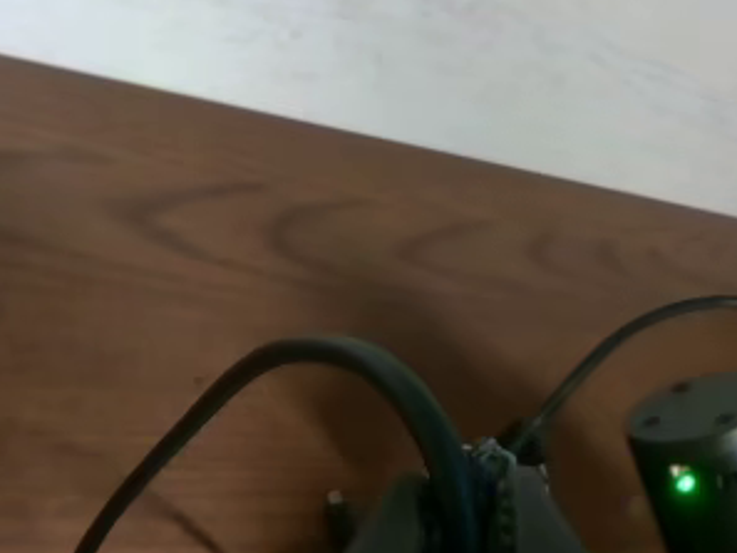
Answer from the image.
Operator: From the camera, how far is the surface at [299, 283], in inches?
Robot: The depth is 21.2 inches.
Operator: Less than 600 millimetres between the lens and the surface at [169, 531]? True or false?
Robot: True
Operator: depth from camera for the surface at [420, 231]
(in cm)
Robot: 62.2 centimetres from the camera.
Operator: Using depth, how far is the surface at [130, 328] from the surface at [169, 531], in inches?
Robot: I get 4.4 inches.
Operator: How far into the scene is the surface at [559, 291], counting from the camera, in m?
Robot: Approximately 0.670 metres.
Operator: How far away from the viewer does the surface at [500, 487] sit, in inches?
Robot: That's 3.4 inches.
